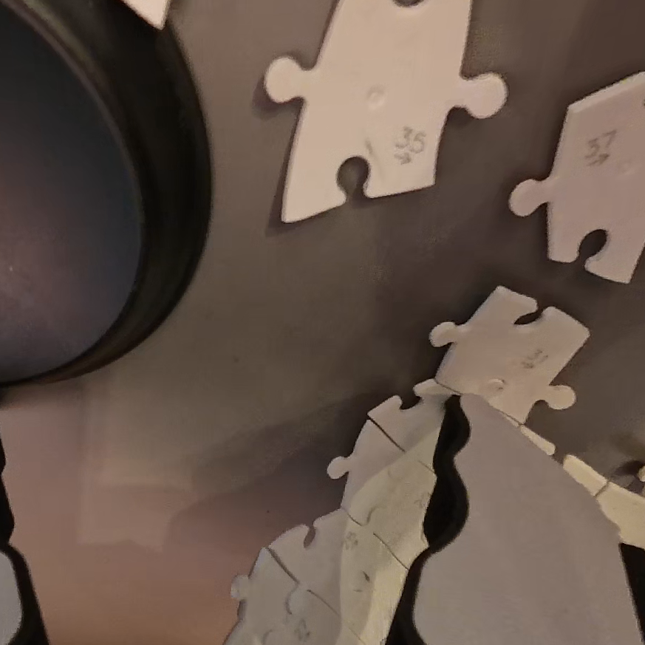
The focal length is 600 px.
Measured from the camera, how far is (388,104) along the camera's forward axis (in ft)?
0.335

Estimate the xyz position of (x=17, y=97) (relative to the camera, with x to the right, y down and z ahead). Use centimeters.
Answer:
(-4.2, -3.0, 8.2)

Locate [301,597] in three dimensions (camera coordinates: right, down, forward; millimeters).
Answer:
(-6, 65, 131)

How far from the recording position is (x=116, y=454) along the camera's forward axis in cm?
14.2

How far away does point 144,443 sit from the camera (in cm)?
14.1

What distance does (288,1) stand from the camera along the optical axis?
0.094m

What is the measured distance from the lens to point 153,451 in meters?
0.143

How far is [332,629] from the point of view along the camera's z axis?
0.412ft

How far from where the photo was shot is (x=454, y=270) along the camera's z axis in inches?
4.91

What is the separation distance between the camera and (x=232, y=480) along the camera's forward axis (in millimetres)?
154

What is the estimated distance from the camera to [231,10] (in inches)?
3.64
